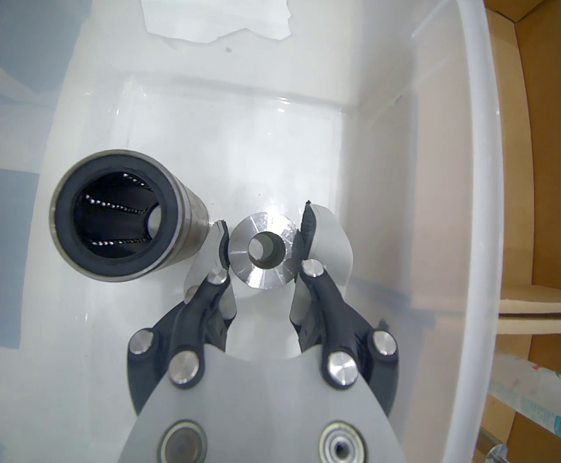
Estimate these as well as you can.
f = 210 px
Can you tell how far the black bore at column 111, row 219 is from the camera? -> 10.1 centimeters
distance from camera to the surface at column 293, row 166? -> 16.2 centimeters
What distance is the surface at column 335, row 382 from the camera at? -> 5.3 centimeters
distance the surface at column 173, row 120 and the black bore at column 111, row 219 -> 9.1 centimeters
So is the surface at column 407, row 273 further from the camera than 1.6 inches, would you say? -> yes
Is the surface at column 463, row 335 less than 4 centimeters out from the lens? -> no
